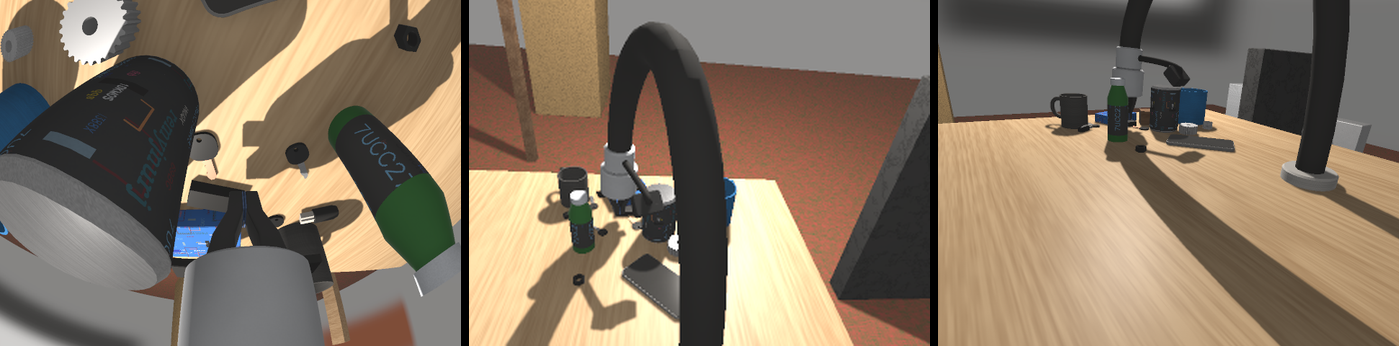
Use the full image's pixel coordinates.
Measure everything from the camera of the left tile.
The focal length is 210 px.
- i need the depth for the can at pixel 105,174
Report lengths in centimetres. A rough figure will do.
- 4 cm from the camera.
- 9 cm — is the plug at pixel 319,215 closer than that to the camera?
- Nope.
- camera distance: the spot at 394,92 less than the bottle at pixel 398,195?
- Nope.
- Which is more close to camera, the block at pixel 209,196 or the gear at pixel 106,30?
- The gear is closer to the camera.
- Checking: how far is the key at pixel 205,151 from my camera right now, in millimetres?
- About 155 mm from the camera.
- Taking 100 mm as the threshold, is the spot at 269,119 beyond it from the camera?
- Yep.
